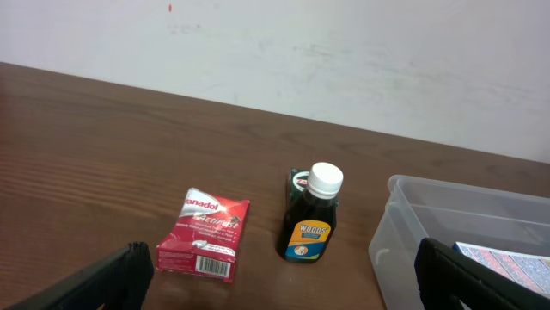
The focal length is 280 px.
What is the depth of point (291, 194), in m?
0.352
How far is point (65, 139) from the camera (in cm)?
39.6
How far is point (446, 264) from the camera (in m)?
0.078
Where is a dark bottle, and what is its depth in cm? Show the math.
Pixel: (310, 216)
Edge pixels: (290, 203), (335, 224)
Apparent size = √((335 - 290)² + (224 - 203)²) = 50 px
True size ≈ 4.8 cm
Distance from the camera = focal length · true size / apparent size = 280 · 4.8 / 50 = 26.9 cm
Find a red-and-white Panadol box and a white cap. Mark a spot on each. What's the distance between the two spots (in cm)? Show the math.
Red-and-white Panadol box: at (198, 249), depth ≈ 24.6 cm
White cap: at (325, 177), depth ≈ 24.5 cm
Difference across the image ≈ 12.8 cm
Depth difference = 24.6 - 24.5 = 0.1 cm
Distance = √(difference across the image² + depth difference²) = √(12.8² + 0.1²) = 12.8 cm
